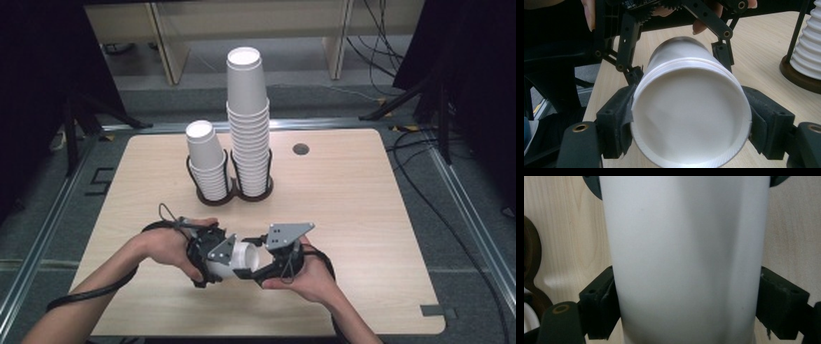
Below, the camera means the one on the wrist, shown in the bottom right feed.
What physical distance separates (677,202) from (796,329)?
0.240ft

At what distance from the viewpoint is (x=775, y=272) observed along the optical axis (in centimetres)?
13.2

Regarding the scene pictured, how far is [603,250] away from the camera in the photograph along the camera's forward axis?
172 mm

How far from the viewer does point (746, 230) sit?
5.4cm

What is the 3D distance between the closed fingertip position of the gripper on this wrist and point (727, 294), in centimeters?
5.6

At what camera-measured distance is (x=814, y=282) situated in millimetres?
125

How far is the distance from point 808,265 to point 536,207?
1.000ft

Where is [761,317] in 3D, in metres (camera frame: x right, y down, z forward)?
(0.045, 0.029, 0.077)

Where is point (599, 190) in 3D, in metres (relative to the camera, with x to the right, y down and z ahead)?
(-0.031, -0.029, 0.064)

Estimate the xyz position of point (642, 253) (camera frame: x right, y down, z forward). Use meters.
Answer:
(-0.011, -0.002, 0.055)

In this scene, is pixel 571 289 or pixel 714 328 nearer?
pixel 714 328

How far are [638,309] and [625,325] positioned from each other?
17 mm

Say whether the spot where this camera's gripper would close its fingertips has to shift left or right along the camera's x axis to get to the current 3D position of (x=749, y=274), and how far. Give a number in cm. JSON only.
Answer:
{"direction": "right", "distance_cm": 2.2}

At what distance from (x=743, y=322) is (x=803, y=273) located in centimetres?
10.0

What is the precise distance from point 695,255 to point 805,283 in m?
0.129

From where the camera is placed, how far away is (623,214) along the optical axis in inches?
2.14

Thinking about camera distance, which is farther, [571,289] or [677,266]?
[571,289]

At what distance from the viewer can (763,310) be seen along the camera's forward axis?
0.246ft

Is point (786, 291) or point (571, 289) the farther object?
point (571, 289)

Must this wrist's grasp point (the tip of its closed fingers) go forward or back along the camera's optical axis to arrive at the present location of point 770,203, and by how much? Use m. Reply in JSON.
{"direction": "forward", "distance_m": 0.019}

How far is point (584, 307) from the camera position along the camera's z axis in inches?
2.58

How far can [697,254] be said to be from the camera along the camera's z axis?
0.053 metres

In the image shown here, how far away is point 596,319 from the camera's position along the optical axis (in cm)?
6.6

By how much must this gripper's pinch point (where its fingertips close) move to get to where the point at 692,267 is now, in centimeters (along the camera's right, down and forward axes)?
(-0.2, -0.5, -5.9)

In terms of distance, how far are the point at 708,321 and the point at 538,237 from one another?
0.762ft
